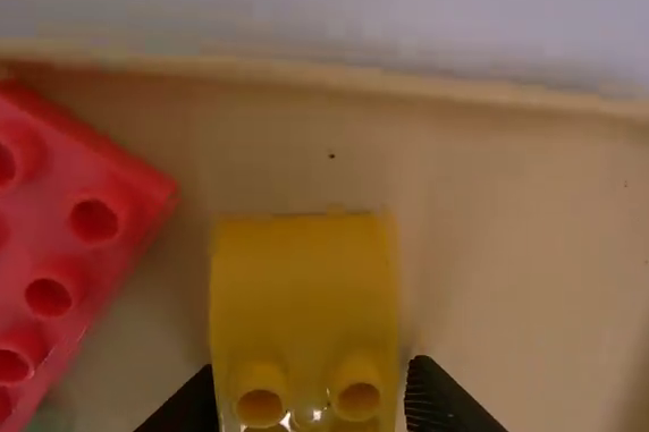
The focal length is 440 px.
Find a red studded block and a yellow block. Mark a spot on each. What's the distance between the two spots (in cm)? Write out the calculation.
Red studded block: at (49, 270), depth ≈ 6.8 cm
Yellow block: at (303, 276), depth ≈ 6.7 cm
Difference in the image plane ≈ 4.0 cm
Depth difference = 6.8 − 6.7 = 0.1 cm
Straight-line distance = √(difference in the image plane² + depth difference²) = √(4.0² + 0.1²) = 4.0 cm
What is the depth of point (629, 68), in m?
0.08
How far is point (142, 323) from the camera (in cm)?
8.7
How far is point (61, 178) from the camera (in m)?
0.07
